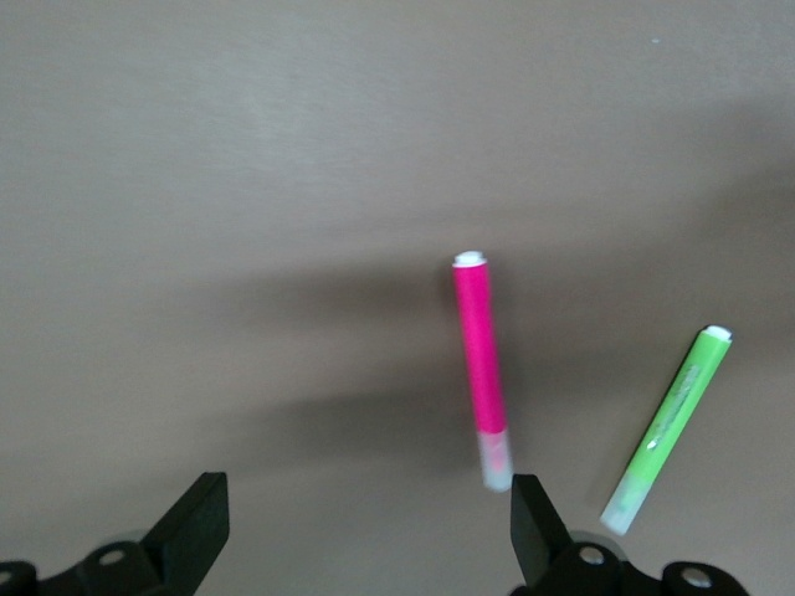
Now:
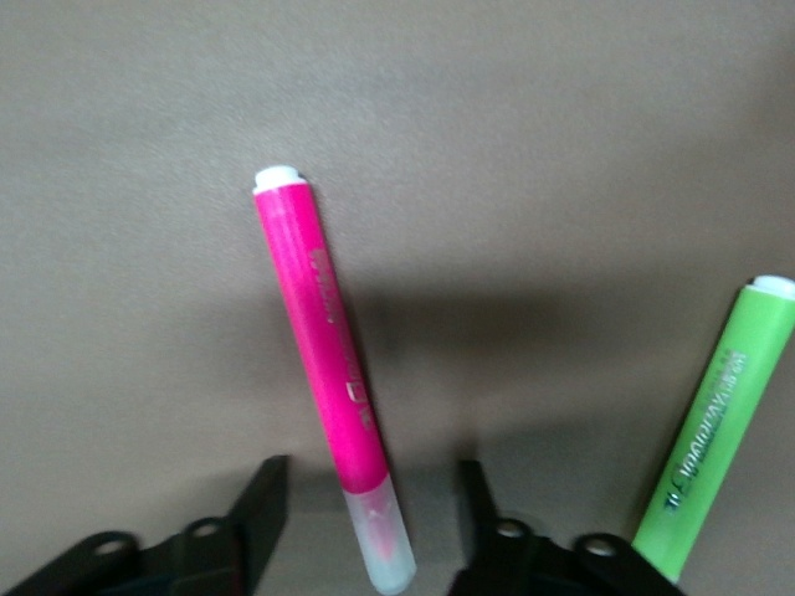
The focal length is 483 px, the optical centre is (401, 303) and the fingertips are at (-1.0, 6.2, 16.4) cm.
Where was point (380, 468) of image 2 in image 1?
[504, 423]
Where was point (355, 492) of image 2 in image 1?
[488, 433]
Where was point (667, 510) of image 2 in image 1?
[649, 450]
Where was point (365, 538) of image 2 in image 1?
[488, 459]
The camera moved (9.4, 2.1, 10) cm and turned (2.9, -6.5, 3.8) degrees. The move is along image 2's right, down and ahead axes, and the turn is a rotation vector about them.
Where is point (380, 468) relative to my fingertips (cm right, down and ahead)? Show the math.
Match in image 1: (504, 423)
Lens distortion: small
Corrected for the turn = (504, 423) rotated by (-2.9, 6.5, -3.8) degrees = (574, 444)
Disparity in x = 574 - 380 = 194 px
Pixels from centre = 574 - 401 = 173 px
Depth = (focal length · move right - pixels from centre · move ahead) / disparity = (483 · 9.4 - 173 · 10) / 194 = (4540.2 - 1730) / 194 = 2810.2 / 194 = 14.5 cm
Right of the camera = (x - centre x) · depth / focal length = (380 - 401) · 14.5 / 483 = -0.6 cm
Down from the camera = (y - centre y) · depth / focal length = (468 - 303) · 14.5 / 483 = 5.0 cm
Offset = (right, down, depth) - fingertips = (-0.6, 5.0, 14.5) - (-1.0, 6.2, 16.4) = (0.4, -1.2, -1.9) cm
Between the fingers? maybe
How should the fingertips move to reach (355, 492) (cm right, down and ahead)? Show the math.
Match in image 1: (488, 433)
Lens distortion: small
Corrected for the turn = (488, 433) rotated by (-2.9, 6.5, -3.8) degrees = (558, 456)
Disparity in x = 558 - 355 = 203 px
Pixels from centre = 558 - 401 = 157 px
Depth = (focal length · move right - pixels from centre · move ahead) / disparity = (483 · 9.4 - 157 · 10) / 203 = (4540.2 - 1570) / 203 = 2970.2 / 203 = 14.6 cm
Right of the camera = (x - centre x) · depth / focal length = (355 - 401) · 14.6 / 483 = -1.4 cm
Down from the camera = (y - centre y) · depth / focal length = (492 - 303) · 14.6 / 483 = 5.7 cm
Offset = (right, down, depth) - fingertips = (-1.4, 5.7, 14.6) - (-1.0, 6.2, 16.4) = (-0.4, -0.5, -1.8) cm
Between the fingers? yes
